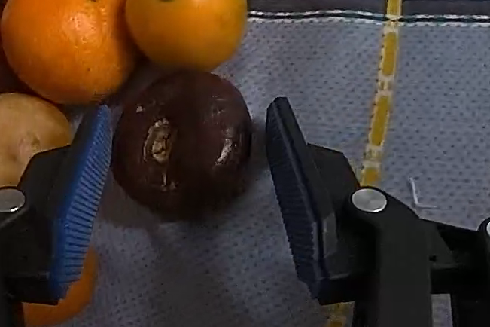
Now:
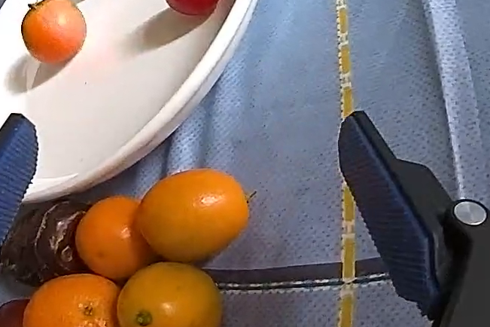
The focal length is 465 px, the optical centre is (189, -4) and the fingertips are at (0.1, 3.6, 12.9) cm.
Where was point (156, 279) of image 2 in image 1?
out of view
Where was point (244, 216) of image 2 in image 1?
out of view
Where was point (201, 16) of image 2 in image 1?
out of view
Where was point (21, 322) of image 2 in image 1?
out of view
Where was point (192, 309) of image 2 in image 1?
out of view
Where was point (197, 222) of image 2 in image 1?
out of view
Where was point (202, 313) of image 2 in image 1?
[231, 10]
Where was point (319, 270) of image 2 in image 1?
[362, 2]
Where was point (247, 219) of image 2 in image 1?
out of view
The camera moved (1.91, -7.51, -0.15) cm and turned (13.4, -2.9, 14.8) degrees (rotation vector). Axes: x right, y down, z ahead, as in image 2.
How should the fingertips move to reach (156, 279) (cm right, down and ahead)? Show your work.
In image 1: out of view, so can't triangulate
Depth by eye ≈ 13.6 cm
Right of the camera ≈ -1.1 cm
Down from the camera ≈ 9.5 cm
From the fingertips = (right, down, depth) − fingertips = (-1.1, 9.5, 13.6) − (0.1, 3.6, 12.9) = (-1.2, 5.9, 0.7) cm
If I closed now, would that point be between the fingertips? no
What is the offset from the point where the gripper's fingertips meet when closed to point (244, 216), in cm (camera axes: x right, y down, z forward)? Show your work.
In image 1: out of view, so can't triangulate
Depth by eye ≈ 15.5 cm
Right of the camera ≈ 2.0 cm
Down from the camera ≈ 8.0 cm
From the fingertips = (right, down, depth) − fingertips = (2.0, 8.0, 15.5) − (0.1, 3.6, 12.9) = (1.9, 4.4, 2.6) cm
If I closed now, would that point be between the fingertips? no
